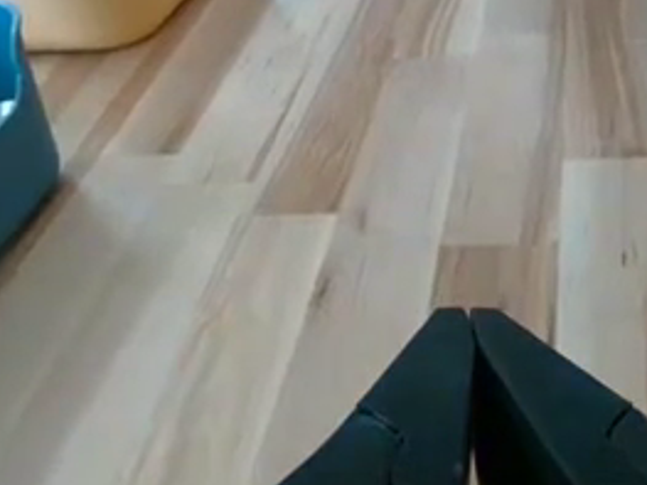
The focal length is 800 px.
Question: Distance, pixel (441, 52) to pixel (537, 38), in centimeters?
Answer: 5 centimeters

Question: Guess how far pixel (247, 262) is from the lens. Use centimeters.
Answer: 31 centimeters

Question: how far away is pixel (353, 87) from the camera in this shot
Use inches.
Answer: 15 inches

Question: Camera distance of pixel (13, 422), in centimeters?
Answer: 28 centimeters

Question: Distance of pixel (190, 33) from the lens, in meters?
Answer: 0.48 meters

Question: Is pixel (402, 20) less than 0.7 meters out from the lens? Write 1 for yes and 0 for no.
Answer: 1

